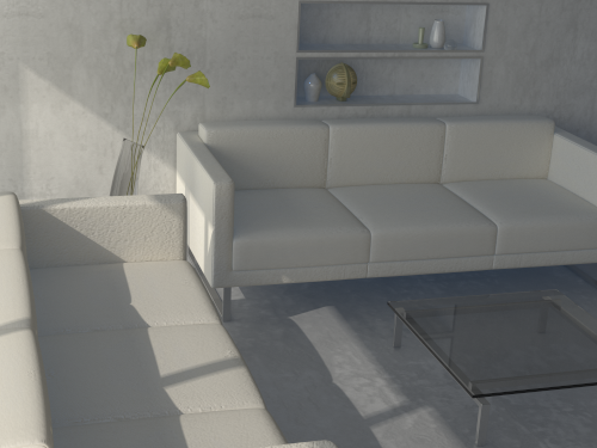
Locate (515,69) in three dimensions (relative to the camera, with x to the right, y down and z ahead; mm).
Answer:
(1056, -749, 5177)

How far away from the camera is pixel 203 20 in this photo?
4671 millimetres

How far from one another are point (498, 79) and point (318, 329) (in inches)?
67.4

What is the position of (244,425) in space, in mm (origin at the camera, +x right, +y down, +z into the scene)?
(-141, 524, 2732)

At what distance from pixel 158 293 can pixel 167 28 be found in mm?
1551

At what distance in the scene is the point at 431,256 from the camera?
4401mm

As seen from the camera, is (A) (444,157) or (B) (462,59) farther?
(B) (462,59)

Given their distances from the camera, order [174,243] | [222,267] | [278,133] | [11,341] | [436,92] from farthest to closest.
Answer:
1. [436,92]
2. [278,133]
3. [222,267]
4. [174,243]
5. [11,341]

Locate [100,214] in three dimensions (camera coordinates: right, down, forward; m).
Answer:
(-0.70, -0.03, 3.75)

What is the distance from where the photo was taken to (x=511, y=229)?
447 centimetres

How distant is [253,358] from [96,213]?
0.80 metres

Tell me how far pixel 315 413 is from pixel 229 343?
53 cm

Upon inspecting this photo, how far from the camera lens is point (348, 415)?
3581 millimetres

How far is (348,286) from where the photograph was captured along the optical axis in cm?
469

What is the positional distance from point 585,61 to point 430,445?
2.59 metres

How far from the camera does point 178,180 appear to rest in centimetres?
478

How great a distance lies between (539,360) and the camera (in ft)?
11.9

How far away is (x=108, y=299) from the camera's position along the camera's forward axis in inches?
136

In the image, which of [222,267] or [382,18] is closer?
[222,267]

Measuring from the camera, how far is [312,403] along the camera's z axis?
365 centimetres

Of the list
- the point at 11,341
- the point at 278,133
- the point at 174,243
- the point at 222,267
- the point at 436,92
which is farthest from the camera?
the point at 436,92

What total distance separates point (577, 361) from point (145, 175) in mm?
2160

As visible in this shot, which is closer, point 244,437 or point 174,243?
point 244,437
